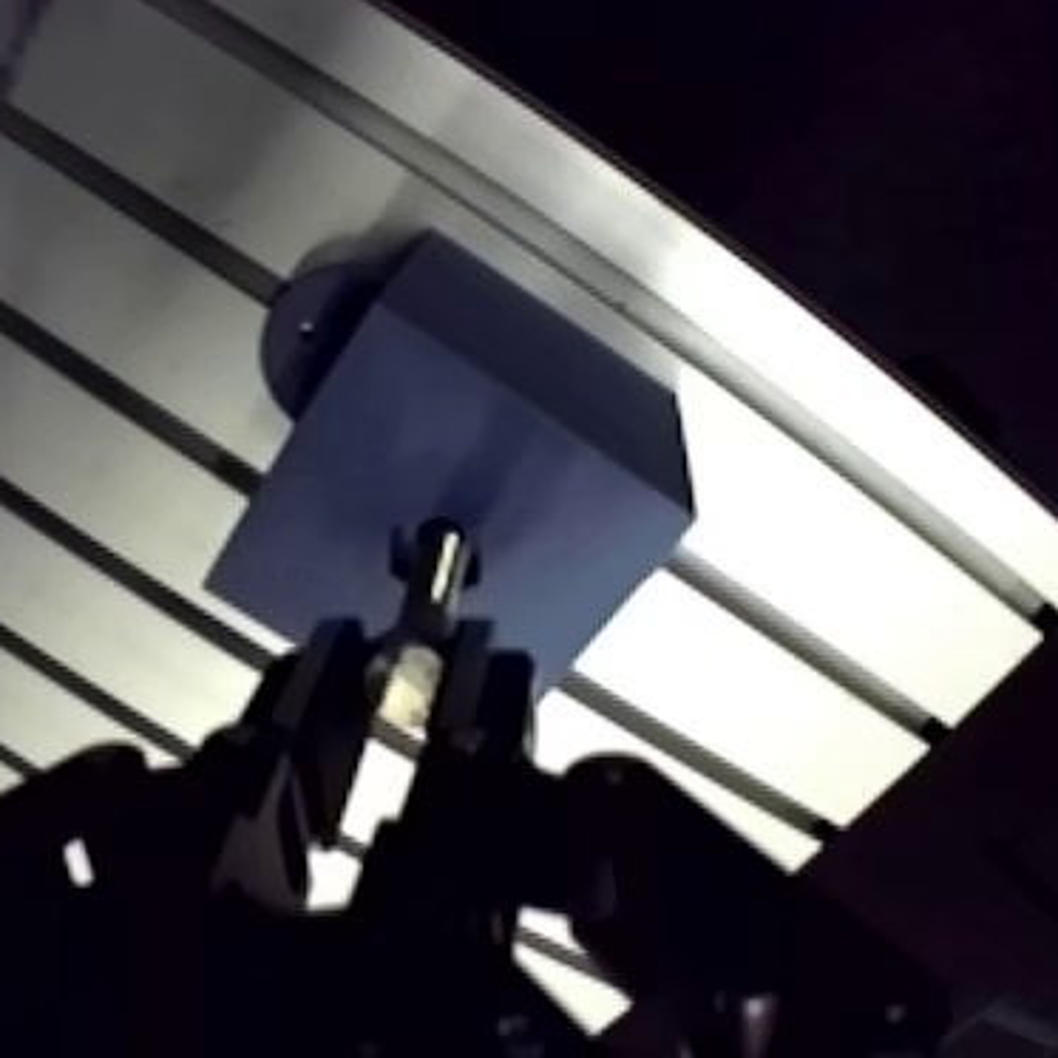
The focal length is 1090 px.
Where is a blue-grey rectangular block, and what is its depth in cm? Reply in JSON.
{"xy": [483, 424], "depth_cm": 20.2}
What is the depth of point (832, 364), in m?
0.27
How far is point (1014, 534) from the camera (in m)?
0.29
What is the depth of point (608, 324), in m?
0.26
